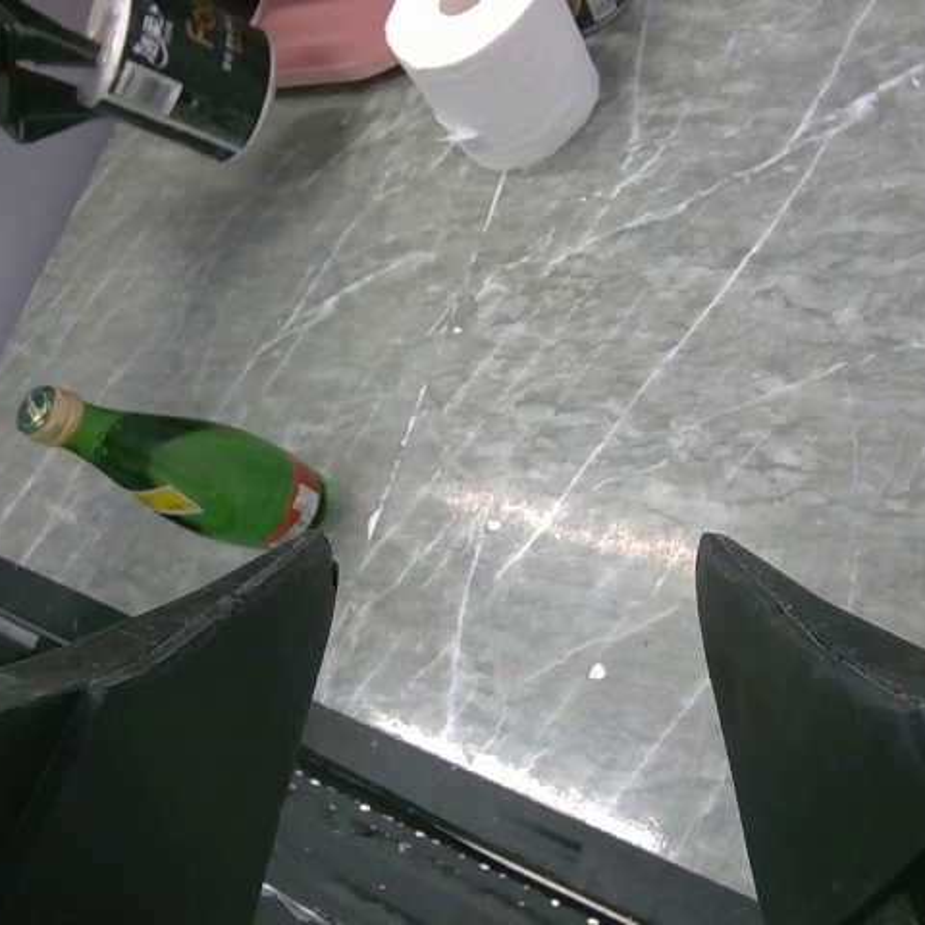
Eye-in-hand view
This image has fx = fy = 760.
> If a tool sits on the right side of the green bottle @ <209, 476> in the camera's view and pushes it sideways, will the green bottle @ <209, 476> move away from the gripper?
Yes.
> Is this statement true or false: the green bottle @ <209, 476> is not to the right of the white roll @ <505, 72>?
True.
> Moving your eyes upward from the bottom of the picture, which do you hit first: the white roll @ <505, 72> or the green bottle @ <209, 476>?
The green bottle.
